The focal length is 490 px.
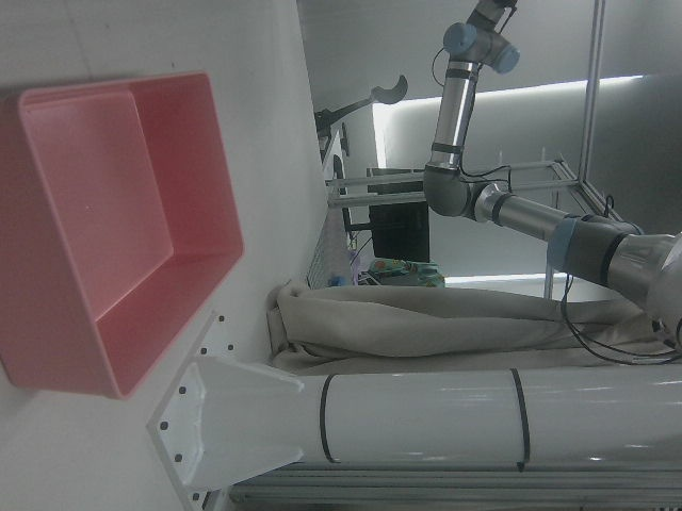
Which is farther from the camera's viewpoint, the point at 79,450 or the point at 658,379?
the point at 658,379

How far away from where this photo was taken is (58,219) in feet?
1.10

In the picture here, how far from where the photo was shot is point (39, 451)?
430 millimetres

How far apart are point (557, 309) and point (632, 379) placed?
478 mm

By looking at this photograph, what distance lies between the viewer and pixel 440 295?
3.673 ft

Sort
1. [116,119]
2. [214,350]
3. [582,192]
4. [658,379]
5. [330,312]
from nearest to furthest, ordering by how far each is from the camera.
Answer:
[116,119] < [658,379] < [214,350] < [330,312] < [582,192]

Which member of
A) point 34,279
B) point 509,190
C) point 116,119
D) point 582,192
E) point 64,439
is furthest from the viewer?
point 582,192

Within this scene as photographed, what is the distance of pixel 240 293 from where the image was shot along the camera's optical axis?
92.2cm

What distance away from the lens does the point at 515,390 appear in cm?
64.0

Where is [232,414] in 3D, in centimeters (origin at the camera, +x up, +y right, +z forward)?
(-22.7, -15.5, 69.1)

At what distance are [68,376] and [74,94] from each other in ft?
0.81

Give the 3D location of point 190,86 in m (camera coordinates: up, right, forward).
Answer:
(0.204, -0.187, 0.602)

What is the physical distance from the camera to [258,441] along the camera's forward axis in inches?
26.72

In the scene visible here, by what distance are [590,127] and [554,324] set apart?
832 mm

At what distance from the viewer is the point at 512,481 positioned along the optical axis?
739 millimetres

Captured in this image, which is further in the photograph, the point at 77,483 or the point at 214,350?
the point at 214,350

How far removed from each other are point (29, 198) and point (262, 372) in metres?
0.43

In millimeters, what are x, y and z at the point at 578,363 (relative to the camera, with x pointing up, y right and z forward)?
(-225, 478, 1002)

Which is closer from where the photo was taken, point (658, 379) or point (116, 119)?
point (116, 119)

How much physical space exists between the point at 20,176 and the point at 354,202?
5.204 feet

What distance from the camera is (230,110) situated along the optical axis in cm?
94.3

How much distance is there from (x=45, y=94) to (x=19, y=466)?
0.30 meters

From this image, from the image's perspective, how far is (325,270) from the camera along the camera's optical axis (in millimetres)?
1759
